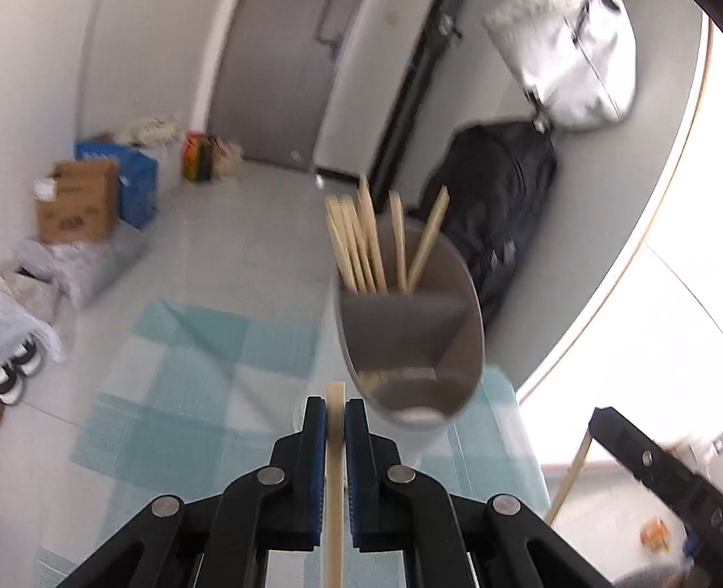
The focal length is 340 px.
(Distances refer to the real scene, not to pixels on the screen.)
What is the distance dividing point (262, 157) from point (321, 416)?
2.518 meters

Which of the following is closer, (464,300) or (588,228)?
(464,300)

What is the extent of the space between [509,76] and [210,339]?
0.854 metres

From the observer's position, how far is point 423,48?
1635mm

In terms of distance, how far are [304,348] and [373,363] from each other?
0.444 ft

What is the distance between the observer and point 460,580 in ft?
0.144

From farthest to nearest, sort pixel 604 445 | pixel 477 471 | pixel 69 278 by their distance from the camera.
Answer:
1. pixel 69 278
2. pixel 477 471
3. pixel 604 445

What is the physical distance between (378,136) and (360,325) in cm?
231.4

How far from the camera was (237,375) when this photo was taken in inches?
11.37

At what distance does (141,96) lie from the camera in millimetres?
1166

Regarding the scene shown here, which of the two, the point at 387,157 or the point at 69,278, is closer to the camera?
the point at 69,278

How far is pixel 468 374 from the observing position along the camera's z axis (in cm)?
22.0

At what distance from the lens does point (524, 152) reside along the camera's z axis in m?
0.442

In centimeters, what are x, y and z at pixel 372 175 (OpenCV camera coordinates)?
(8.7, -81.2, 223.8)

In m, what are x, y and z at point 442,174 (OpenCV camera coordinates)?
(0.144, -0.212, 0.563)

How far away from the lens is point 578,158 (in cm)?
42.0

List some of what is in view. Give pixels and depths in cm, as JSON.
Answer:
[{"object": "blue box", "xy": [135, 183], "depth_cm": 96.8}, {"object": "black backpack", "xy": [492, 209], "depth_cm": 44.7}, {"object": "cardboard box", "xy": [77, 206], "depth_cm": 70.4}]

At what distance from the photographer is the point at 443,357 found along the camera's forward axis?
0.249 meters
